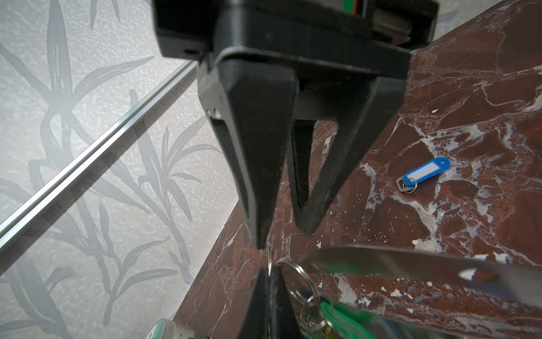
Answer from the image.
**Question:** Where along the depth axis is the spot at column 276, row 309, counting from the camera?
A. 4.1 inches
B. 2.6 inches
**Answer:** B. 2.6 inches

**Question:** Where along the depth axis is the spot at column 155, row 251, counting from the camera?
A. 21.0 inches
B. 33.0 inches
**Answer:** A. 21.0 inches

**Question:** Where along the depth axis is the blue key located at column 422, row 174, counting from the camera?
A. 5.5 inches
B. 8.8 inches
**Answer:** B. 8.8 inches

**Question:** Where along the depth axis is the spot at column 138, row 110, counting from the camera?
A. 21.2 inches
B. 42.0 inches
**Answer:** A. 21.2 inches

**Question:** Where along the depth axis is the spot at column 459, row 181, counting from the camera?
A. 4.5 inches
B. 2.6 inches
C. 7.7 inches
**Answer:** C. 7.7 inches

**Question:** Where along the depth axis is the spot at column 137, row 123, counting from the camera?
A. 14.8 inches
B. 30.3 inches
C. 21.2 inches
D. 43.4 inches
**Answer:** C. 21.2 inches

